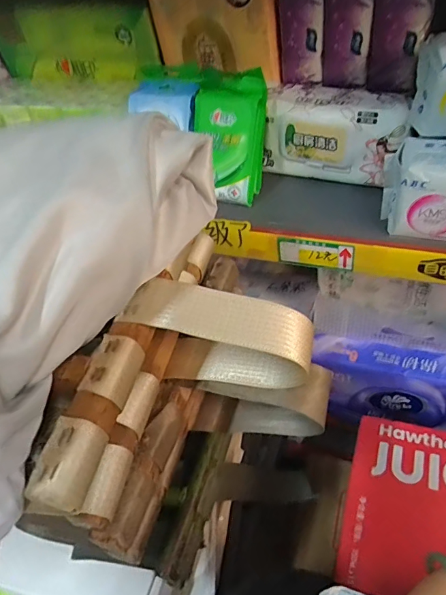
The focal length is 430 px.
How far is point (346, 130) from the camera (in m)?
0.519
